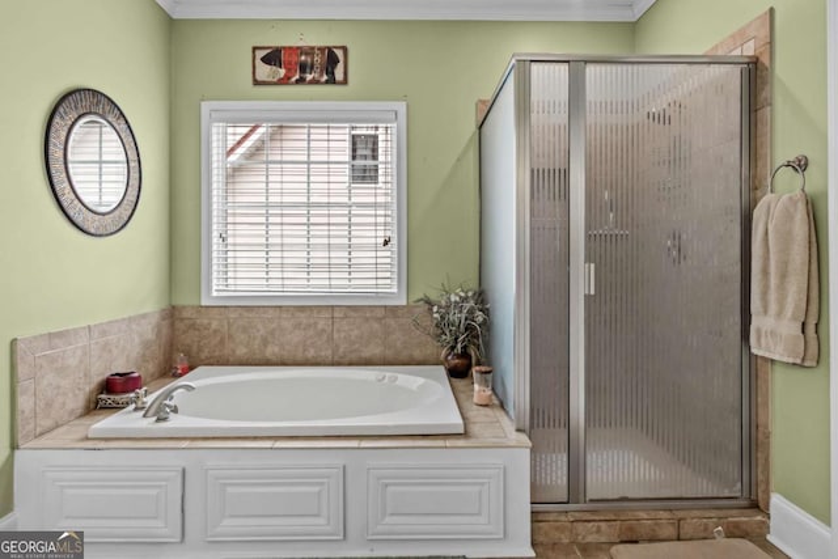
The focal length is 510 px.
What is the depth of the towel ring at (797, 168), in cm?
192.8
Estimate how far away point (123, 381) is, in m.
2.45
